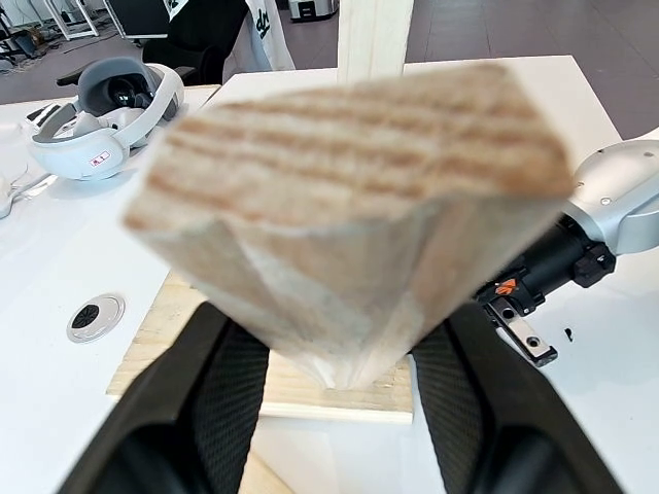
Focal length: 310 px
Quick one: depth of the point at 575,69, in centimetres? Return JSON. Answer: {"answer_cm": 52.9}
which is nearer, the point at 239,457 or the point at 44,217
Return JSON. Answer: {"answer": "point at 239,457"}
Which of the point at 101,266 and the point at 388,272 is the camera farther from? Return JSON. Answer: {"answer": "point at 101,266"}
How far away from the viewer does the point at 337,349 sit, in centimetres? Return JSON. Answer: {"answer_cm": 7.4}
Let me know the depth of the point at 216,356. (Unit: centimetres) Return JSON. Answer: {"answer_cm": 6.2}
I need the actual distance from the point at 44,217 to the point at 216,356, not the on-screen one. (Unit: centimetres) Return JSON. Answer: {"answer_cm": 58.2}
Kindly provide the distance between the point at 575,69 and the point at 388,272. (Unit: centimetres) Return JSON. Answer: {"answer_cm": 70.8}
